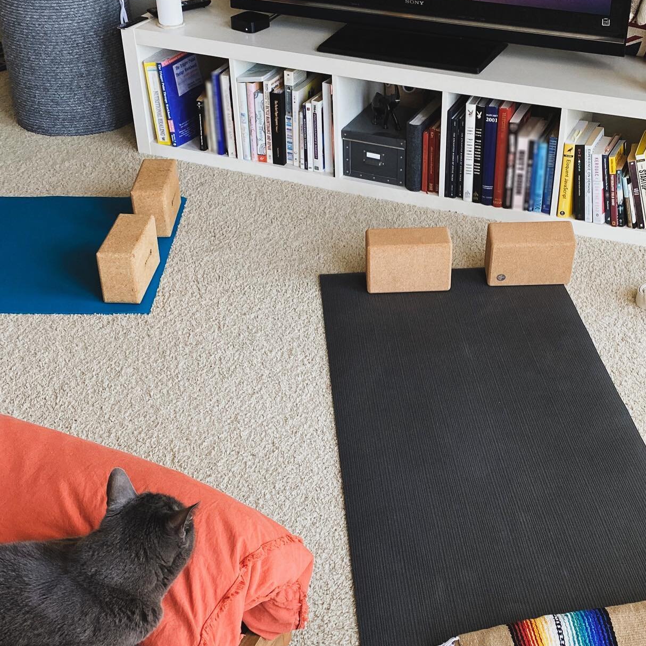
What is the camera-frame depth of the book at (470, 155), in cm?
265.2
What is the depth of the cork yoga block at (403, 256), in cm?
233.6
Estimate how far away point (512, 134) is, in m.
2.604
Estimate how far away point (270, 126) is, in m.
2.869
